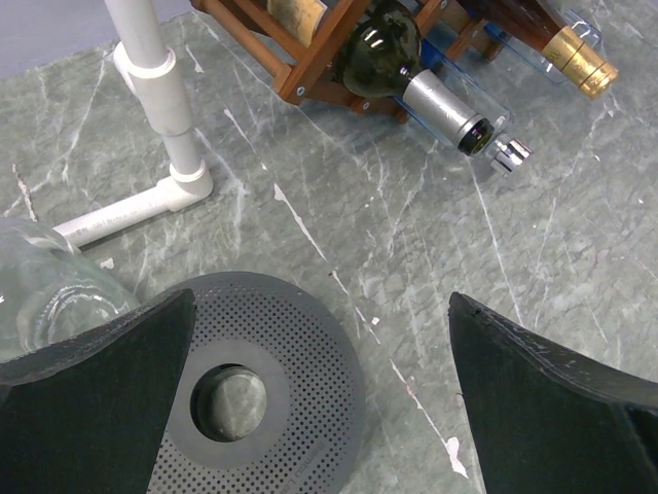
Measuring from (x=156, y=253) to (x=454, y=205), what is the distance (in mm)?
308

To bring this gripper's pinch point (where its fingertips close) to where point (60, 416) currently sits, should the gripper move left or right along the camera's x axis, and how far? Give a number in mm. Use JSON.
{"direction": "left", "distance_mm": 45}

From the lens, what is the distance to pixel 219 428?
339 millimetres

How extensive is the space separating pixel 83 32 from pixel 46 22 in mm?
37

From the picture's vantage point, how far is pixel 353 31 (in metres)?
0.327

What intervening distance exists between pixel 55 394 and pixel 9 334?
239 mm

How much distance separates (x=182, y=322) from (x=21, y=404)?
2.83 inches

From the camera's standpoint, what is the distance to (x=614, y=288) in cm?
44.2

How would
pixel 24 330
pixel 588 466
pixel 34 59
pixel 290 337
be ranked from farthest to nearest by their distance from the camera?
pixel 34 59 > pixel 290 337 > pixel 24 330 > pixel 588 466

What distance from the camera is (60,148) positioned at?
18.62 inches

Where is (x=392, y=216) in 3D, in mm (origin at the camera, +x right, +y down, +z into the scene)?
(66, -31, 461)

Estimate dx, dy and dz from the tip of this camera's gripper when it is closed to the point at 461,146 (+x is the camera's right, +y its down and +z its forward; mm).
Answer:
(99, -91, 170)

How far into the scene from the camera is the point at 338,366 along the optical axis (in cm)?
33.4

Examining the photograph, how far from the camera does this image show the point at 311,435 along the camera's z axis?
0.314 metres

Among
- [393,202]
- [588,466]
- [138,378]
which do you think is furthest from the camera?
[393,202]

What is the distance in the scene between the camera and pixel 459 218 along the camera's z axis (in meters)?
0.464

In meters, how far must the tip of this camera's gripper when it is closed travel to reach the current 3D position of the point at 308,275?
0.283

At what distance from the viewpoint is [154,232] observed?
0.441 meters

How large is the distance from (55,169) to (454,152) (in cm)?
42.8

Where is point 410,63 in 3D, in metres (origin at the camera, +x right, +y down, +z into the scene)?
(0.061, -0.137, 0.330)

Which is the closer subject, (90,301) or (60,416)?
(60,416)

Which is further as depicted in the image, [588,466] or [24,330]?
[24,330]

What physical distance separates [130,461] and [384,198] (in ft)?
1.286

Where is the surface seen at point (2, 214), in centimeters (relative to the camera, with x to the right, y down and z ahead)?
(-32.3, -3.2, 44.2)

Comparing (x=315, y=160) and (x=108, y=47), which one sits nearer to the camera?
(x=315, y=160)

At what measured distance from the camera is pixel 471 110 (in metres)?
0.316

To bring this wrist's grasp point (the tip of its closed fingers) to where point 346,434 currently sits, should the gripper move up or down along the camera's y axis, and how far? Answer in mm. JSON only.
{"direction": "down", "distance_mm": 116}
